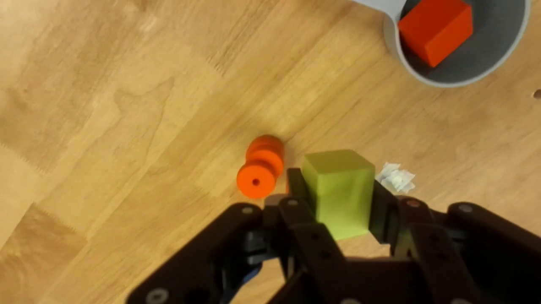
Input: How long is the little yellow cube at its longest point, in centimetres?
Output: 4.3 centimeters
Input: Depth estimate for the tilted orange-red block, please. Answer in centimetres.
Output: 19.6 centimeters
Input: Do you know how wide the little yellow cube is, in centimetres?
Output: 2.8 centimeters
